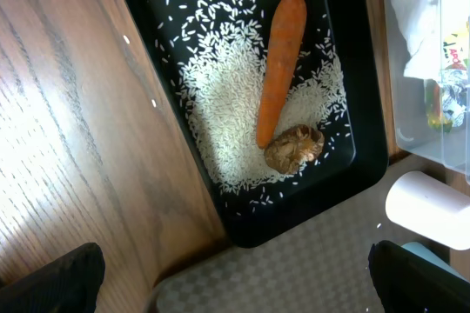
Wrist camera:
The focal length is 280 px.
How far left/right must the TCP travel to sit in line with the shallow black tray located at <345, 175>, in centimetres? No need to be exact.
12 cm right
Aligning with the carrot located at <291, 14>. Lateral correction? Vertical correction, in centimetres? No need to be exact.
4 cm right; 8 cm up
How much approach distance remains between the fingertips and the carrot located at <291, 14>, in centimetres? No need to be exact.
19 cm
How far is the shallow black tray located at <345, 175> in front of your fingers, counting only the gripper's forward direction, in centimetres? No need to be exact.
22 cm
